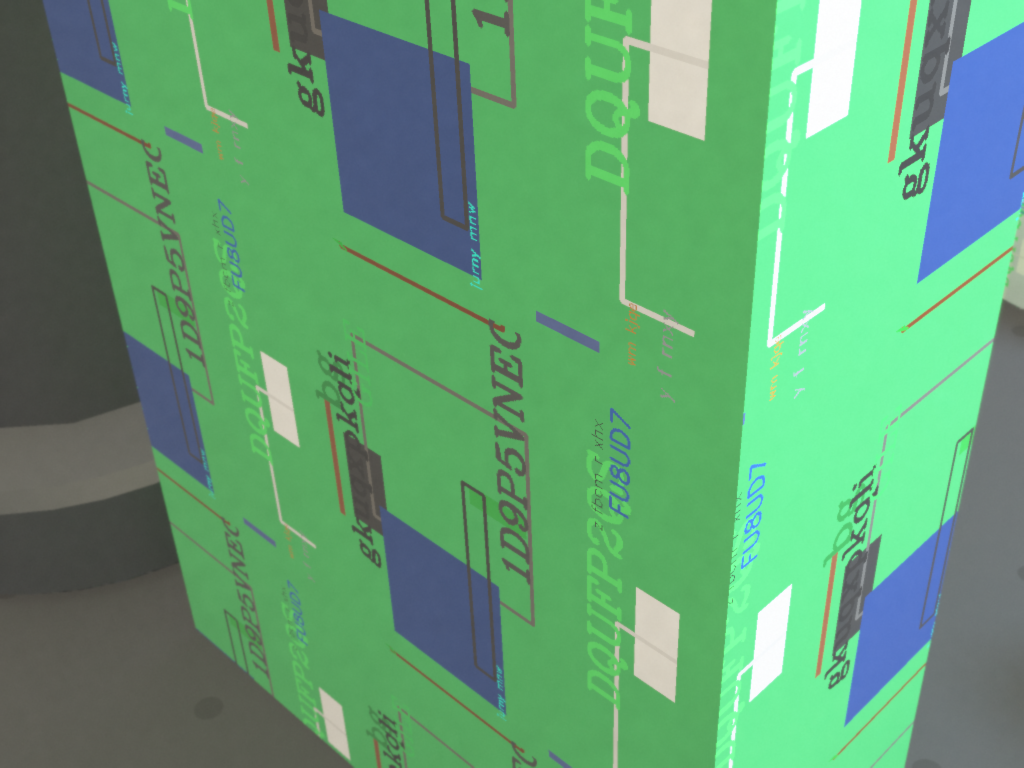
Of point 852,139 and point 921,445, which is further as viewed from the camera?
point 921,445

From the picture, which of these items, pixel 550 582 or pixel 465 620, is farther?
pixel 465 620

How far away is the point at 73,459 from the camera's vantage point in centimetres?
33.6

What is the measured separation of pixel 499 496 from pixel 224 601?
13.0 centimetres

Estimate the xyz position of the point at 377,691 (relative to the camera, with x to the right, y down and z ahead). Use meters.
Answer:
(-0.027, 0.062, 0.269)

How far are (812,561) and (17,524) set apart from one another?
21.5 cm

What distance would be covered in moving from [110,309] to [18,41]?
72mm

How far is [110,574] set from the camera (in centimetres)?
34.2

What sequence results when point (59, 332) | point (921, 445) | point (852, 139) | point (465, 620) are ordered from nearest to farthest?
point (852, 139)
point (921, 445)
point (465, 620)
point (59, 332)

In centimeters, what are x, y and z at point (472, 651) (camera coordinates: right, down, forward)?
(-0.7, 4.6, 23.2)

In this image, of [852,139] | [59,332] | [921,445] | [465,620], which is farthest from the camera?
[59,332]

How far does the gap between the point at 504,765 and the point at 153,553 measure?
0.456 feet

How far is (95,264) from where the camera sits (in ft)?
1.08

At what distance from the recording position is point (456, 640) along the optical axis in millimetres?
234

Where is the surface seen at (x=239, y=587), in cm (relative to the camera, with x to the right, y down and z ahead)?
(-6.1, 4.6, 29.9)

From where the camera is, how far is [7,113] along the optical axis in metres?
0.30

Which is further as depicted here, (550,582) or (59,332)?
(59,332)

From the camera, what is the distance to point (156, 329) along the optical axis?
0.27 metres

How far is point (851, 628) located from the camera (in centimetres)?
21.2

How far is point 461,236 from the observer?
0.18m

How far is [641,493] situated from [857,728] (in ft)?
0.28

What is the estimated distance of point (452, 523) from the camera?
21.7 cm

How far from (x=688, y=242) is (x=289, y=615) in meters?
0.16
